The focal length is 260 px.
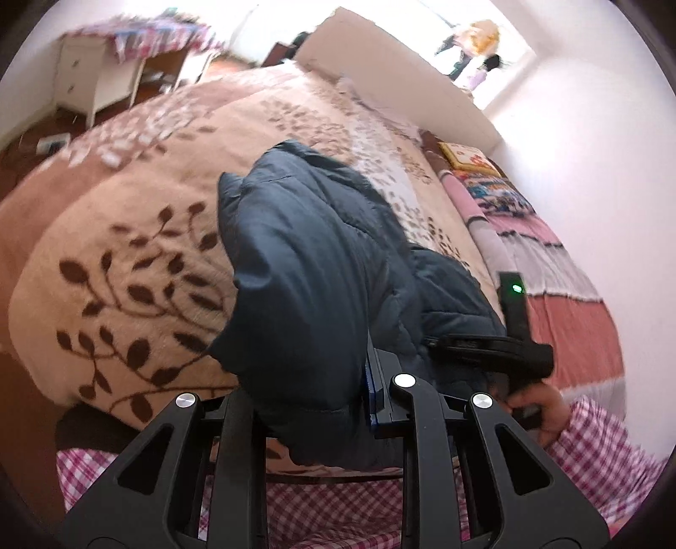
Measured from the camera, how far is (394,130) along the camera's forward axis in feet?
4.55

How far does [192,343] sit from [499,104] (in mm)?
2990

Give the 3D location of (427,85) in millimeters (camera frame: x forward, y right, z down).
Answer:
(1449, 689, -1372)

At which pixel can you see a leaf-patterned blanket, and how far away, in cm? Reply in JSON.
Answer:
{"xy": [126, 237], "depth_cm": 18.1}

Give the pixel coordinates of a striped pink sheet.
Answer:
[562, 270]

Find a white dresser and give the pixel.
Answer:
(84, 80)

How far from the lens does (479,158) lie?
138.8cm

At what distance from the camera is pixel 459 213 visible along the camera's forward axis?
0.99 meters

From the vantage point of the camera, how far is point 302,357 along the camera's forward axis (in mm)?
73

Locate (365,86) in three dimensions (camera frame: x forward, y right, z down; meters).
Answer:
(1.491, 0.222, -1.313)

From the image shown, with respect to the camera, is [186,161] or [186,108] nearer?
[186,161]

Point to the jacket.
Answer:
(308, 254)

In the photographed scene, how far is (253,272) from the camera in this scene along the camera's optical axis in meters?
0.07

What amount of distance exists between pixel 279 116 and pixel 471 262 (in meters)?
0.67

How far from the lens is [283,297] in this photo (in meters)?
0.07

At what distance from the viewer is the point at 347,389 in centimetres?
8.3

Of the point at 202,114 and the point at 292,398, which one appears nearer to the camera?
the point at 292,398

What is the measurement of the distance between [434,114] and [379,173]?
1.48m

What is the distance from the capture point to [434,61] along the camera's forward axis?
2213mm

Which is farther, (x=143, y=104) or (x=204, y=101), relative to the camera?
(x=204, y=101)

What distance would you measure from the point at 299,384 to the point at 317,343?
0.01 metres
